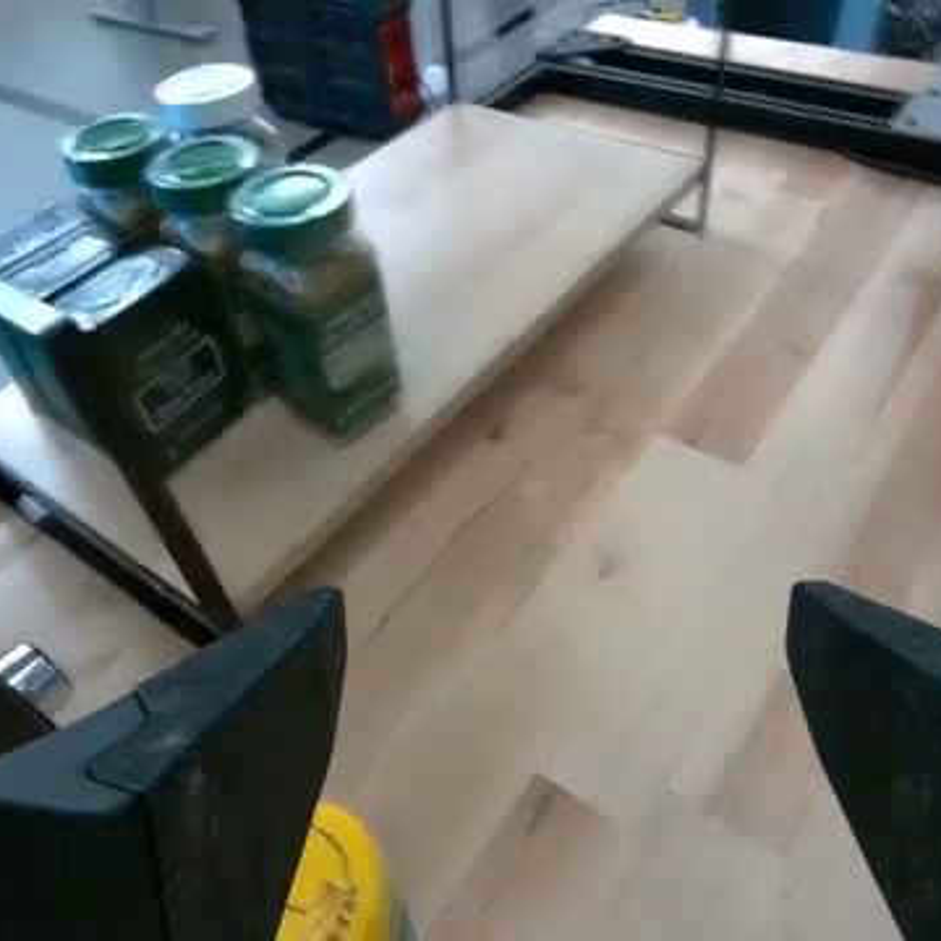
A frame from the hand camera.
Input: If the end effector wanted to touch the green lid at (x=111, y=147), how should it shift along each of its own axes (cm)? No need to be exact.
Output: 16 cm to the left, 6 cm up and 28 cm forward from the fingertips.
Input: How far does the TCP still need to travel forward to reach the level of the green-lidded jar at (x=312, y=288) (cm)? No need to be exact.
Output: I'd say 22 cm.
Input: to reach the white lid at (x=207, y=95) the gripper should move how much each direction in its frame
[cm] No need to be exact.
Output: The move is 13 cm to the left, 9 cm up and 32 cm forward.
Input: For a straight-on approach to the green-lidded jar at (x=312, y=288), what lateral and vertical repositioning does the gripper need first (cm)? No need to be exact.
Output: Shift it 7 cm to the left and 1 cm up.
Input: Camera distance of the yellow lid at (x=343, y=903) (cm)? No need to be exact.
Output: Estimated at 18 cm.
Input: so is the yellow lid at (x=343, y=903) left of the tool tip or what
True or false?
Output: True.
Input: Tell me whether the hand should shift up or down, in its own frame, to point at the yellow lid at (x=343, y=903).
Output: For pointing at the yellow lid at (x=343, y=903), the required vertical shift in the tool frame is down.
